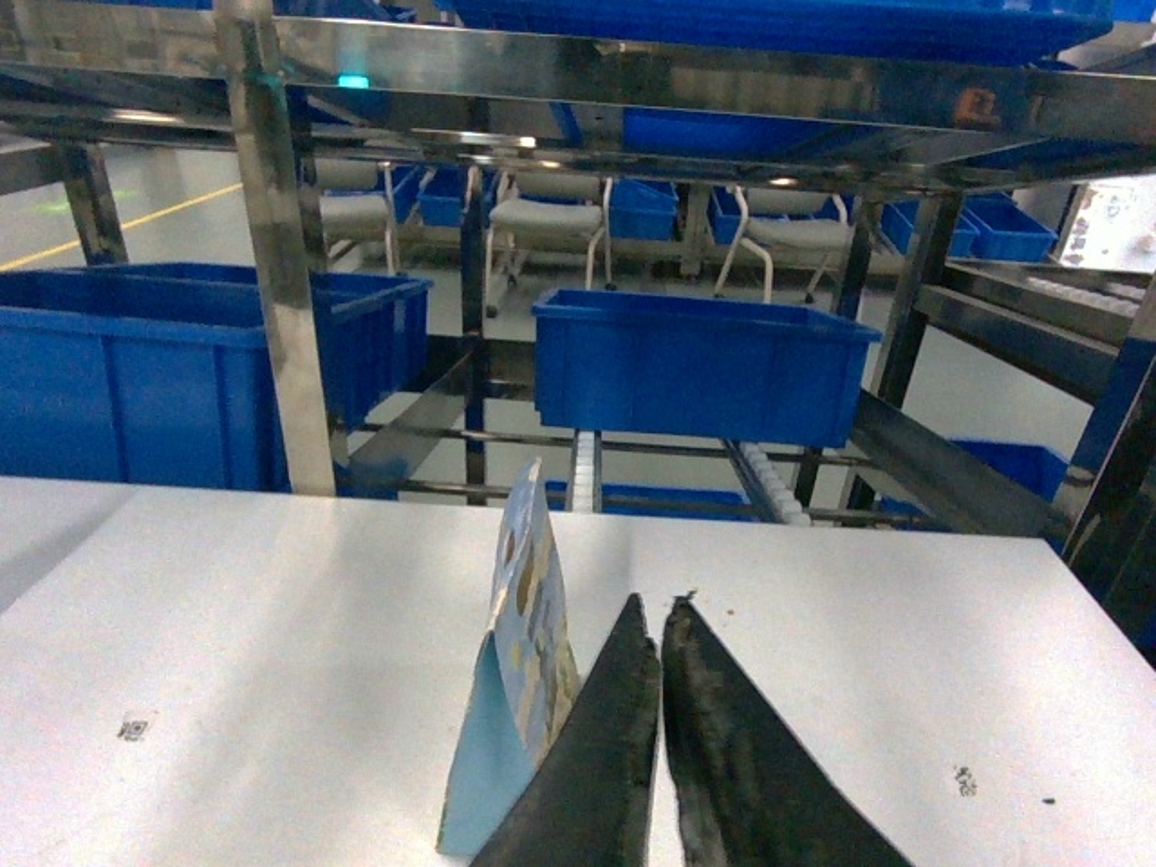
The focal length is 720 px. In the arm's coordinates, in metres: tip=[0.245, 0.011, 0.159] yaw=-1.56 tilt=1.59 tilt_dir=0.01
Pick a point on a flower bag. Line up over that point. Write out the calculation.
Flower bag: at (522, 624)
Going straight down, the gripper lands: below the image
Error right in the image ≈ -0.035 m
Error up in the image ≈ 0.161 m
Image right, in the arm's axes = (cos(yaw), sin(yaw)) = (cos(-1.56), sin(-1.56)) = (0.011, -1.000)
Image up, in the arm's axes = (-sin(yaw), cos(yaw)) = (1.000, 0.011)
Move = error right · image right + error up · image up = -0.035 · (0.011, -1.000) + 0.161 · (1.000, 0.011) = (0.161, 0.037) m
Target = tip + move = (0.245, 0.011) + (0.161, 0.037) = (0.406, 0.048) m
Length of the move = √(0.161² + 0.037²) = 0.165 m
Lined up already (within 0.02 m)? 0.165 ≥ 0.02, so no
